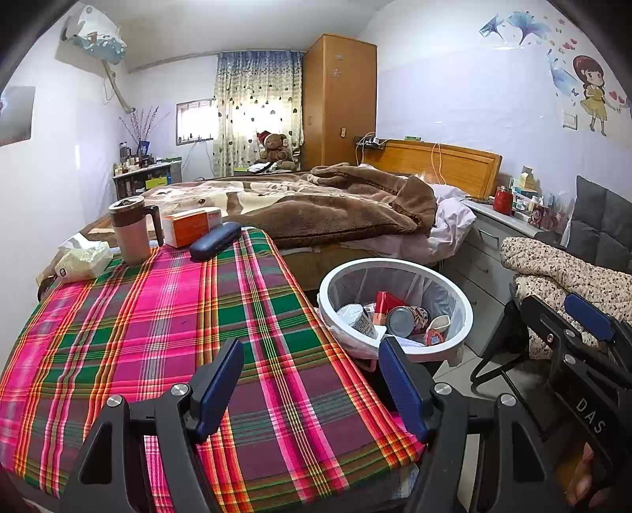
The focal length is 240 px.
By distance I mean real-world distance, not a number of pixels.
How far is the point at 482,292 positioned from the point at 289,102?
2.68 m

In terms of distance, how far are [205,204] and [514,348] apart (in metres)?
1.63

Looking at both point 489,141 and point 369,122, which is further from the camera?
point 369,122

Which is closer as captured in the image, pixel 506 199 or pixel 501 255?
pixel 501 255

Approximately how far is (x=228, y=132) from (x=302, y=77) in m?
1.09

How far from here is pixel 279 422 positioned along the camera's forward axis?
180 millimetres

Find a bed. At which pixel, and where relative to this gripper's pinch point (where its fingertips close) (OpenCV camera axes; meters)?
(316, 205), offset (0.013, -0.286, 0.708)

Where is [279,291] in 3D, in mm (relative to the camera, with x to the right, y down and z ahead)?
(-50, 21, 352)

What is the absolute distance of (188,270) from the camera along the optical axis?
39.9cm

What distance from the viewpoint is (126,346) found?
23.2cm

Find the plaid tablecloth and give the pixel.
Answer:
(158,316)

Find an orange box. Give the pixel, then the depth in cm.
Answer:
(190, 225), 47.5 cm

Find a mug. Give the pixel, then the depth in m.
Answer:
(128, 229), 0.383 m

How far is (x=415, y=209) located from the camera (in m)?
0.92

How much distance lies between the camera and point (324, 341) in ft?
0.88

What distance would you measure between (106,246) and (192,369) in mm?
427

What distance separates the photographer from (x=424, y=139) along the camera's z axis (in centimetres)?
144.5

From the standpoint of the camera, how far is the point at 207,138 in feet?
7.44

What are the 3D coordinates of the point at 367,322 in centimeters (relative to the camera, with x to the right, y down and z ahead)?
(7.6, 6.5, 33.2)

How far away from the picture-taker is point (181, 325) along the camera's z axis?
279 millimetres

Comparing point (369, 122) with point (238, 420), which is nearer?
point (238, 420)

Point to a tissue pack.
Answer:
(83,261)

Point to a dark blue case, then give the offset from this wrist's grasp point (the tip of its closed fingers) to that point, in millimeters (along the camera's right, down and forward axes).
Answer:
[215, 241], offset (-198, -106, 333)
